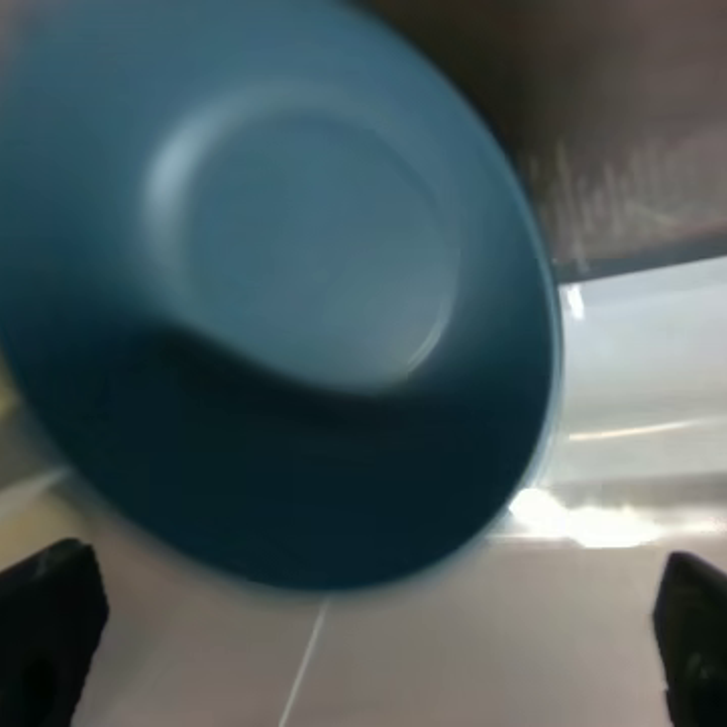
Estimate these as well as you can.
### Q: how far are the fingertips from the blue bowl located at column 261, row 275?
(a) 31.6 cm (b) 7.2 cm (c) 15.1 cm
(c)

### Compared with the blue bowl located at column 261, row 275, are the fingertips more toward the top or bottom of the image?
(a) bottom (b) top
(a)

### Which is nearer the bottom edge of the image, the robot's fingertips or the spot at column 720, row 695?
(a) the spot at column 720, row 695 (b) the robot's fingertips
(a)

